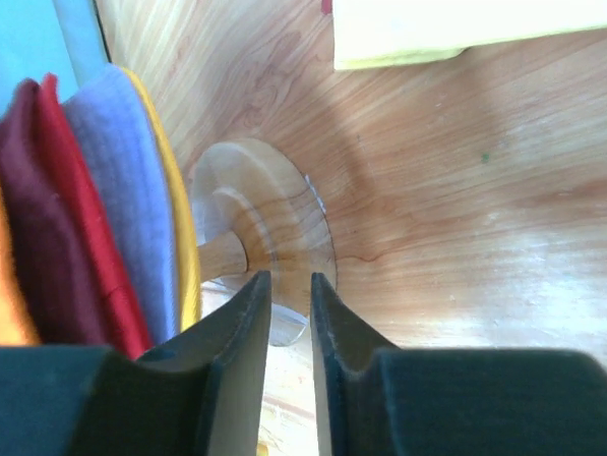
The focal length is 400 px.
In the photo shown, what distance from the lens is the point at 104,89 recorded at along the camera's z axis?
0.538 feet

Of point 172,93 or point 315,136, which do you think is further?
point 172,93

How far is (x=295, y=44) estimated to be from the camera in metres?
0.219

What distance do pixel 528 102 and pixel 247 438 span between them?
14.0 centimetres

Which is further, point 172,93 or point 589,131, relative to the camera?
point 172,93

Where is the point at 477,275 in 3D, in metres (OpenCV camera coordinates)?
(0.077, 0.021, 0.174)

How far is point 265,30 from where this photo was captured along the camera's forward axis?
234 mm

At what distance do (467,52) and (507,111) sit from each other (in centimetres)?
2.8

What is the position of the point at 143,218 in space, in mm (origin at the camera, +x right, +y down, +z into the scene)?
(-56, -3, 139)

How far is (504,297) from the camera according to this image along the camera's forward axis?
0.167m

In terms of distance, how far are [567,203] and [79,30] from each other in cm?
47.6

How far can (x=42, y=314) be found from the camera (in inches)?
5.19

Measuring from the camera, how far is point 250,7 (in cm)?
23.8

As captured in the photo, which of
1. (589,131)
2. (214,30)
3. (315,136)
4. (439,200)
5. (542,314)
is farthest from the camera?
(214,30)

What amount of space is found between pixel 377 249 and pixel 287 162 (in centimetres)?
8.0

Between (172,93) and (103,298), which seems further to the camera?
(172,93)

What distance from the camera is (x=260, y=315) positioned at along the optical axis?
0.118 metres

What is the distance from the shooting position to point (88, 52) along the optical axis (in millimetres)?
423

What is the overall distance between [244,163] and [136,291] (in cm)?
13.3

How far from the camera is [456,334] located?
0.192 meters

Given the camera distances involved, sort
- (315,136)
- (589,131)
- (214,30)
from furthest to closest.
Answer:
(214,30)
(315,136)
(589,131)

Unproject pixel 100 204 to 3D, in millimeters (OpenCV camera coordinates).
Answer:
(-70, -8, 135)

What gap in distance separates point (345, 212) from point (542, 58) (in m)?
0.121
